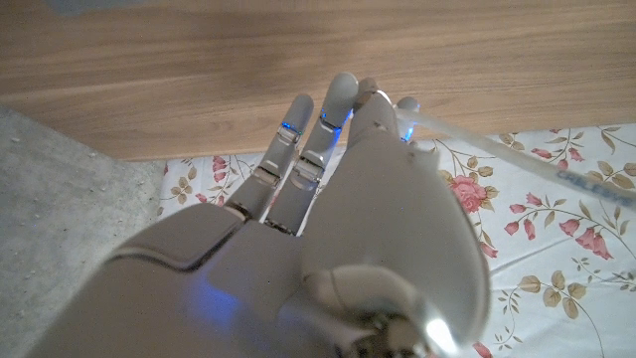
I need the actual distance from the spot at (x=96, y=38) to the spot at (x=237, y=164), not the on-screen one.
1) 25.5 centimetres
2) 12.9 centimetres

1)

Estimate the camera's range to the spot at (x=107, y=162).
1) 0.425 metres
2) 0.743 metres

1)

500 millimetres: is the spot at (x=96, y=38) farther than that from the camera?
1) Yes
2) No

2)

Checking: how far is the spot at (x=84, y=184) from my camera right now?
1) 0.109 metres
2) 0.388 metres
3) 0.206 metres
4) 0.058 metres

2)

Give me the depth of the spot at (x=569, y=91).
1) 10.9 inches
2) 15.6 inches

1)

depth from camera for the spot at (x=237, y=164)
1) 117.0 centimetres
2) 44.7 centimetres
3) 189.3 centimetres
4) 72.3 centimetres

2)

